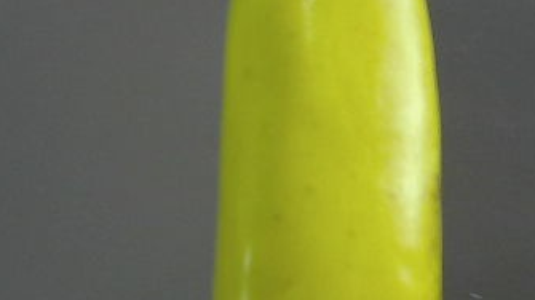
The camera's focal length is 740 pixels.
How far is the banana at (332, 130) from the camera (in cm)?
12.3
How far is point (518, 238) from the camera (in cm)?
39.0
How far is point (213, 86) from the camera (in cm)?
45.2
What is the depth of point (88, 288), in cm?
47.1
